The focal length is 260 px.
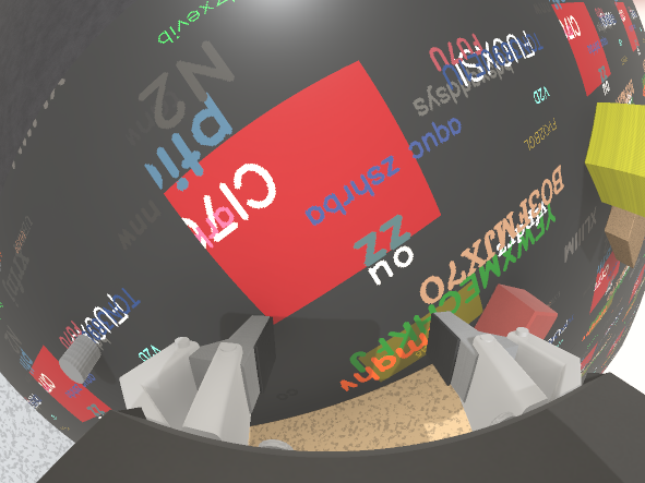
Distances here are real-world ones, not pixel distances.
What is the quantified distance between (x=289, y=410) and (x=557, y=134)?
0.215m

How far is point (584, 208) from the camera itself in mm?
112

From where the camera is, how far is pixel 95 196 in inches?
2.79

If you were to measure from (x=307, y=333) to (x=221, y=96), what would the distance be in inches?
3.76

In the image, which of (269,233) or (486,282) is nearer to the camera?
(269,233)

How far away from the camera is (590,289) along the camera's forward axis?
0.494 ft

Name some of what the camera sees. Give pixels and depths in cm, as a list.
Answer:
- block (515,313): 9.6 cm
- cap (80,359): 7.7 cm
- box (612,234): 11.8 cm

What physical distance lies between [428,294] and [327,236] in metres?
0.055

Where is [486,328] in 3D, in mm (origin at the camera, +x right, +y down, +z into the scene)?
(87, 47, 112)

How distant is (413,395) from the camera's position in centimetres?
11.2

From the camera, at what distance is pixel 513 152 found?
0.090 meters

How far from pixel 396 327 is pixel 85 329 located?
0.523 feet

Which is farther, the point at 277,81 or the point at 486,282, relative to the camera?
the point at 486,282

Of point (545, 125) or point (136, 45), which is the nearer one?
point (136, 45)

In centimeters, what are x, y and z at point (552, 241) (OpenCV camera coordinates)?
(14.2, 0.0, 11.4)

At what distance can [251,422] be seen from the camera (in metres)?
0.123

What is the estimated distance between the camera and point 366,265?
0.097m

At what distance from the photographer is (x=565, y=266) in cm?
12.6
